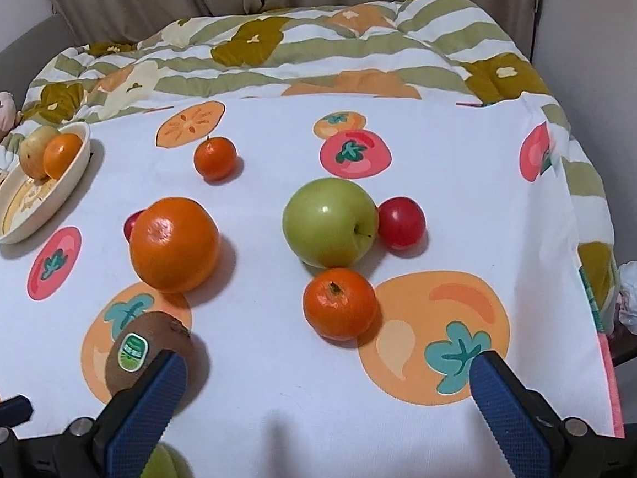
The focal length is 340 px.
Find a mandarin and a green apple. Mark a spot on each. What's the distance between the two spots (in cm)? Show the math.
Mandarin: pixel (339, 303), depth ≈ 16.7 cm
Green apple: pixel (330, 223), depth ≈ 17.6 cm
Offset in the image plane ≈ 4.1 cm
Depth offset = 17.6 - 16.7 = 0.9 cm
Distance = sqrt(offset in the image plane^2 + depth offset^2) = sqrt(4.1^2 + 0.9^2) = 4.2 cm
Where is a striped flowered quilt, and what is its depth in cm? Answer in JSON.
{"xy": [324, 47], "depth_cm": 69.1}
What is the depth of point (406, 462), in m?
0.143
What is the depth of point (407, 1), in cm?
84.3
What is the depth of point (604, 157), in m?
0.606
